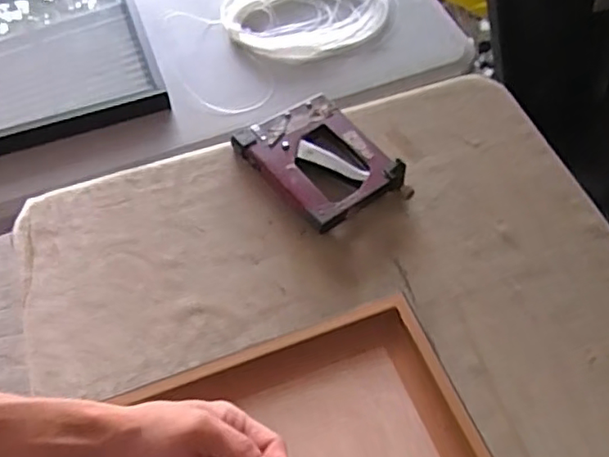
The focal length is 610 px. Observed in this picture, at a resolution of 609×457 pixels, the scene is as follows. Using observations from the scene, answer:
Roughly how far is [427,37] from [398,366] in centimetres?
47.4

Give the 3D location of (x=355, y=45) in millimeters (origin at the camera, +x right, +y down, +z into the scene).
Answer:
(70, -250, 836)

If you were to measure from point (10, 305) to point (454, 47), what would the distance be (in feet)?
4.031

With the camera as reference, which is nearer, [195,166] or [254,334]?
[254,334]

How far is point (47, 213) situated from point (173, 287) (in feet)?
0.581

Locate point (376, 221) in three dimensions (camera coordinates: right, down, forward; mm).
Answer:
(78, -8, 668)

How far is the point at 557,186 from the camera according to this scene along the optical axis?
686mm

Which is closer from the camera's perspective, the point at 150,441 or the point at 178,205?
the point at 150,441

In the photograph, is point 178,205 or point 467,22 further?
point 467,22

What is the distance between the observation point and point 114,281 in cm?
63.2

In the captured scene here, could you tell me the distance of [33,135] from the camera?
0.749 m

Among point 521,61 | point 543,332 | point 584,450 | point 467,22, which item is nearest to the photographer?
point 584,450

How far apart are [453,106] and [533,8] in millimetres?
738

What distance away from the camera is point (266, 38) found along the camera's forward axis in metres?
0.839

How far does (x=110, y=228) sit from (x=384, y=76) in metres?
0.400

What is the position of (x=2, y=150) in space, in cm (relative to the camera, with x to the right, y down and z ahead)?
(-37.0, -9.6, 74.8)

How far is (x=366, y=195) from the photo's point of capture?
656 millimetres

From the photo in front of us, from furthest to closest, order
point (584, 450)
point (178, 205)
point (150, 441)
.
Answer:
point (178, 205) > point (584, 450) > point (150, 441)

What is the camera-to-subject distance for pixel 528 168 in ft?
2.307

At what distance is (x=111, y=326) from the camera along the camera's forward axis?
0.605 meters

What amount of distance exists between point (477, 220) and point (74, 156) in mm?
498

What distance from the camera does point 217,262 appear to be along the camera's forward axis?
25.34 inches

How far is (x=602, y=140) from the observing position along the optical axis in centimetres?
149.8
